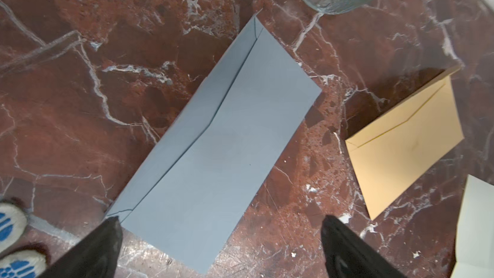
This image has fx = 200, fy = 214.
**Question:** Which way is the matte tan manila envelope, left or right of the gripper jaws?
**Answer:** Right

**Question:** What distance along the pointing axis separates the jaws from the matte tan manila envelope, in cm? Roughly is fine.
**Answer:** 16 cm

